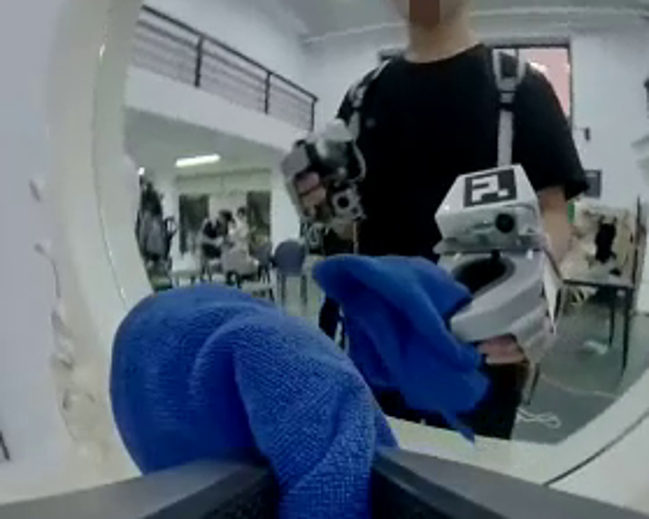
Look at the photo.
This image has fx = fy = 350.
Say which is nearer to the lens: the point at x=143, y=485 or the point at x=112, y=166.
Answer: point at x=143, y=485
Does the point at x=103, y=138 lie farther from the camera than the point at x=317, y=499? (yes/no)
Answer: yes
Answer this for the image: the point at x=257, y=485 closer to the camera than the point at x=489, y=126? (yes/no)
Answer: yes
For this image, determine the depth of the point at x=329, y=382. I need it in centimeters. Round it. Just the number.
Answer: 10
